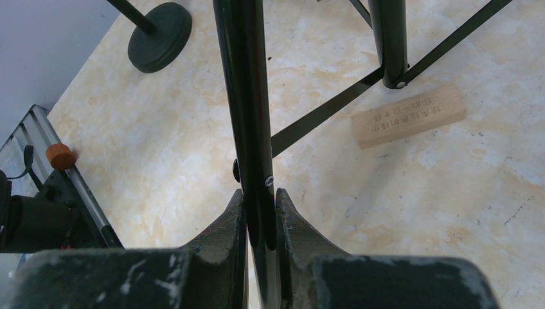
Looking at the wooden block @ <428, 111>, how wide is it? A rough figure will do.
Answer: Approx. 3 cm
